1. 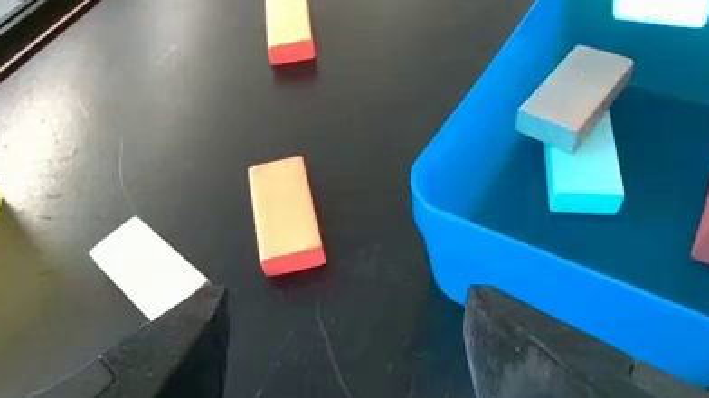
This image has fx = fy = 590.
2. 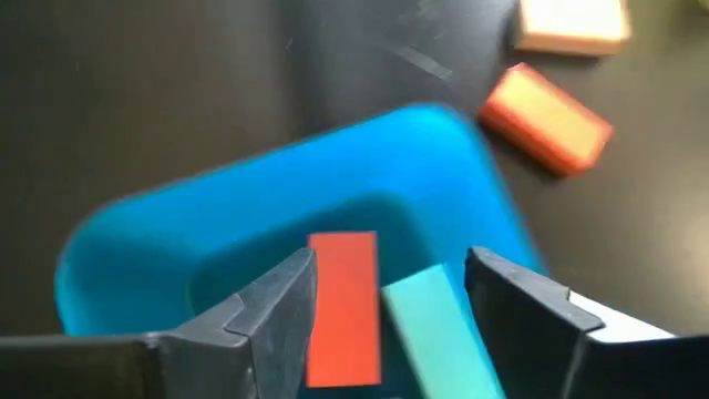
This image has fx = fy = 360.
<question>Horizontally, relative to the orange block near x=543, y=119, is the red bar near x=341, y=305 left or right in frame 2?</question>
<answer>left</answer>
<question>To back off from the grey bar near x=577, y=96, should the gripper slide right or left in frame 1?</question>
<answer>left</answer>
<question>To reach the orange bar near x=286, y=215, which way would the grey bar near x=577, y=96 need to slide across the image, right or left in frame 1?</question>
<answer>left</answer>
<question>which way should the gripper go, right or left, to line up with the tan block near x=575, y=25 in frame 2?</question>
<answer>right</answer>
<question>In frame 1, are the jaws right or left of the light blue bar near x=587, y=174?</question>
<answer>left</answer>
